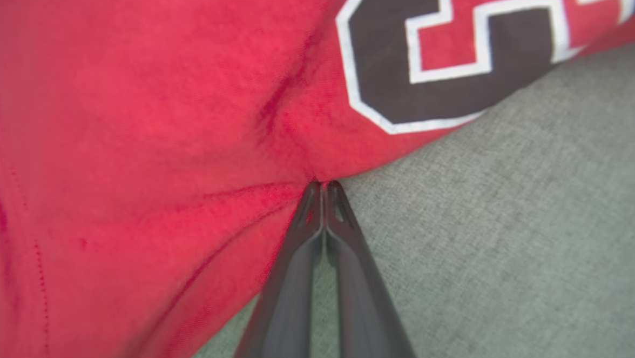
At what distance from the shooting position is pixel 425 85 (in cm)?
7.8

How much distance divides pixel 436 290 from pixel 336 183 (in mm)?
51

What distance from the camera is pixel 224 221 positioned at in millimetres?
88

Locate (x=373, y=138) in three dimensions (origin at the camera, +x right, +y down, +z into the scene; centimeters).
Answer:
(1.8, -1.3, 8.4)

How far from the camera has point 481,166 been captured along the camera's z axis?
8.9 centimetres

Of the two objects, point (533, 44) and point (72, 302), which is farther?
point (72, 302)

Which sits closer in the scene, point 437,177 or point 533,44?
point 533,44

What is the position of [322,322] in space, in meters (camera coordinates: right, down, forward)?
(0.002, 0.050, 0.092)

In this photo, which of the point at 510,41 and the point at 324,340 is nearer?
the point at 510,41

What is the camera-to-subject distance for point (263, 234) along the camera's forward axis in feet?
0.301

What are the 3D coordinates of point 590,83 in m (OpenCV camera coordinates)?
(0.095, -0.033, 0.087)

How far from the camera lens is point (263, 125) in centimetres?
8.6

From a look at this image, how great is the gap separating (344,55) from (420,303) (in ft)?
0.285

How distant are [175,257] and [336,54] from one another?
0.085 m

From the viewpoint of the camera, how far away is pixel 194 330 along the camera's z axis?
9.4 cm

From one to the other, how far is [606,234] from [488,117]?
62mm

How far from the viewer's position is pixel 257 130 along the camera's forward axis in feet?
0.279

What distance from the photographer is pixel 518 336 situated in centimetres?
9.5

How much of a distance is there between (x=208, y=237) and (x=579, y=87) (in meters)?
0.137

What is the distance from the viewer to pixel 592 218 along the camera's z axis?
0.299ft

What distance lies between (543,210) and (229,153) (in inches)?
4.28
